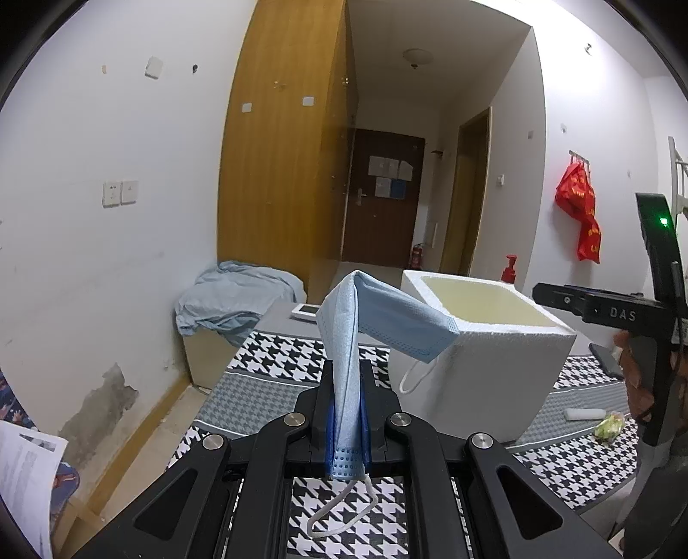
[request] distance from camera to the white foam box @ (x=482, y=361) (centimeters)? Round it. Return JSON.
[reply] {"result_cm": 21}
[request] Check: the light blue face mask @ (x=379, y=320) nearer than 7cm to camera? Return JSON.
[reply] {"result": false}
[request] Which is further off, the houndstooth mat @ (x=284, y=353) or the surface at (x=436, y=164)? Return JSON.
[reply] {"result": "surface at (x=436, y=164)"}
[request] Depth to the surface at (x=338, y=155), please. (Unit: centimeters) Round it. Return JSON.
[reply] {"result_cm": 206}
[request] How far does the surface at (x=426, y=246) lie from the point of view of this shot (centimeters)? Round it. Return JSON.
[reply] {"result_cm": 364}
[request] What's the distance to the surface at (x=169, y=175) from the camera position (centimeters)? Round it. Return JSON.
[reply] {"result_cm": 88}
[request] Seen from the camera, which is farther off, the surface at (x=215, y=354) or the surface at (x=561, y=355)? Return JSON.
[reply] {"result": "surface at (x=215, y=354)"}
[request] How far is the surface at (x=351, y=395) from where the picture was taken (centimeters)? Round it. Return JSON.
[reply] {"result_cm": 9}
